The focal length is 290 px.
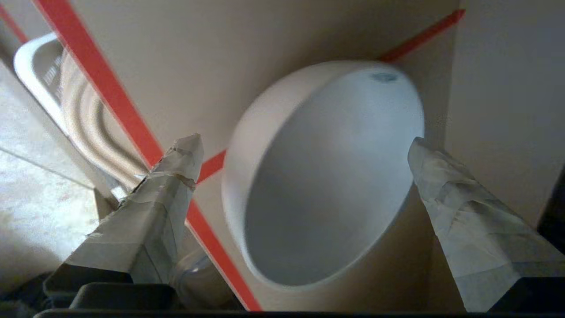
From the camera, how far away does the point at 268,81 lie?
0.17 metres

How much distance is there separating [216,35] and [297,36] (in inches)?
1.94

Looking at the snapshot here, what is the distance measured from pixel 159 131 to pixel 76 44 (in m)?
0.05

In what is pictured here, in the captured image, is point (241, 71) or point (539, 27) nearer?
point (241, 71)

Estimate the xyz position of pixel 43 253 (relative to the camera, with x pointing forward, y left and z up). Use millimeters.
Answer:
(594, 498, -191)

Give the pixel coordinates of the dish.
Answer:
(324, 176)

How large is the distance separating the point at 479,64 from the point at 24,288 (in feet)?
2.78

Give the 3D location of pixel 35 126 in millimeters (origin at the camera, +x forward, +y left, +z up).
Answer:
(510, 440, 64)

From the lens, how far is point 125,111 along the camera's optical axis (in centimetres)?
13.0

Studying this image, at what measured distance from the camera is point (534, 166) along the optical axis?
0.24 meters

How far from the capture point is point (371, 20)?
7.37 inches

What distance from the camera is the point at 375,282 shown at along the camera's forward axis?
0.35 m

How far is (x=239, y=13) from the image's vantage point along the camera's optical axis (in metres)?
0.14

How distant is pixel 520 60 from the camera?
0.22 metres

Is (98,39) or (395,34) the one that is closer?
(98,39)

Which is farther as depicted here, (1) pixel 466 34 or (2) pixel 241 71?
(1) pixel 466 34

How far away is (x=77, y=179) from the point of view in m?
0.58

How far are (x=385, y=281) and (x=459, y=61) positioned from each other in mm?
265
